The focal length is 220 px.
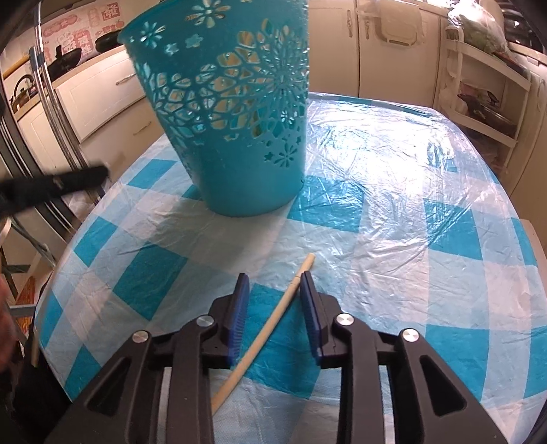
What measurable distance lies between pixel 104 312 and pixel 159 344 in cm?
11.0

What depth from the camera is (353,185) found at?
0.179 meters

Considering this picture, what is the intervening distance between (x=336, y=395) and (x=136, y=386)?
0.297 feet

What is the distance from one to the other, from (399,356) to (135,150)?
136.9 cm

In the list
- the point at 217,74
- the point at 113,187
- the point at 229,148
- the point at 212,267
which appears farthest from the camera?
the point at 113,187

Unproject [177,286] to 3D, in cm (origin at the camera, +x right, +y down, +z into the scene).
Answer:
(-6.7, 4.5, 13.7)

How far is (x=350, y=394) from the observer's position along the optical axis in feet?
0.143

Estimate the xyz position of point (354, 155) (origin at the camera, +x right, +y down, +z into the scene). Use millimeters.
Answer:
(85, -70, 209)

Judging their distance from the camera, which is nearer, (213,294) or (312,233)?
(213,294)

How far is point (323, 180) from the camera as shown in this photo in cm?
18.9

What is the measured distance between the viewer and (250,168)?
13.6 cm

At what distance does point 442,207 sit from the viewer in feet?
0.484

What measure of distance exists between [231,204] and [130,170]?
0.712 ft

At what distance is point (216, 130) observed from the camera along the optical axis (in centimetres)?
11.0

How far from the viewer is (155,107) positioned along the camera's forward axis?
107 millimetres

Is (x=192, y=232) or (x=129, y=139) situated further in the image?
(x=129, y=139)

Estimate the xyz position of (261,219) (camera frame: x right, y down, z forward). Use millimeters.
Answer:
(-9, -2, 169)

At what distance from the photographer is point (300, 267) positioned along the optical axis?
13.7 cm

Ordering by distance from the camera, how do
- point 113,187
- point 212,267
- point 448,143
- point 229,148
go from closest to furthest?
point 229,148
point 212,267
point 448,143
point 113,187

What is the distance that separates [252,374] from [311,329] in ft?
0.157

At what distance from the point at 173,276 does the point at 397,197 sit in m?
0.189

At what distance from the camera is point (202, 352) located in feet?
0.207

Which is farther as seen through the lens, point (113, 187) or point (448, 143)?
point (113, 187)
